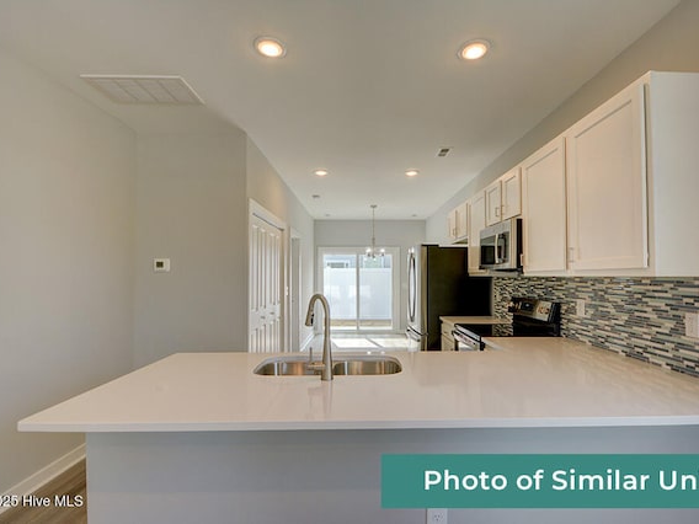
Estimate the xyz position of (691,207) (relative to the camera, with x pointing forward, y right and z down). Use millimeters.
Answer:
(1350, 1318, -211)

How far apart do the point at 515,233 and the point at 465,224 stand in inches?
53.8

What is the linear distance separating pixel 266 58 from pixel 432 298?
114 inches

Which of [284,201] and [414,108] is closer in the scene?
[414,108]

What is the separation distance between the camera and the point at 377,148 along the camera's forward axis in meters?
3.56

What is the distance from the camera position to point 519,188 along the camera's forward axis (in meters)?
2.49

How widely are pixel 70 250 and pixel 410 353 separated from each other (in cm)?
239

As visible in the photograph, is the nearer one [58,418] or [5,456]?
[58,418]

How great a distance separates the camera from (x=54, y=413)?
1.21 m

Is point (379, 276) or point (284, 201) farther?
point (379, 276)

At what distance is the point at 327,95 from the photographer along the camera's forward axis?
98.7 inches

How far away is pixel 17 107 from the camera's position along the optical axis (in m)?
2.22

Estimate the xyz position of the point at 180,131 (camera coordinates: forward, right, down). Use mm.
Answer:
(3185, -1432, -1117)

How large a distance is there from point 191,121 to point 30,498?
269 cm

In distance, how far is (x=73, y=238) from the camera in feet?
8.61

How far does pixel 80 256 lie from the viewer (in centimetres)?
269

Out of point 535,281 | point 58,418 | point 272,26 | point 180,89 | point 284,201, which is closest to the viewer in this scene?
point 58,418

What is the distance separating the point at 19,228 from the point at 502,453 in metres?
2.78

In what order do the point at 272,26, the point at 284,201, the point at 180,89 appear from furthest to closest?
1. the point at 284,201
2. the point at 180,89
3. the point at 272,26

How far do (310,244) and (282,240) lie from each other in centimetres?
287

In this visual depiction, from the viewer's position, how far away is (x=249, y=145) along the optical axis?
131 inches

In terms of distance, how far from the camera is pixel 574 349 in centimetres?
216

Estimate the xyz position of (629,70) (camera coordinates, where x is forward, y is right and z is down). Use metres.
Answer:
(1.90, 1.51, -1.03)
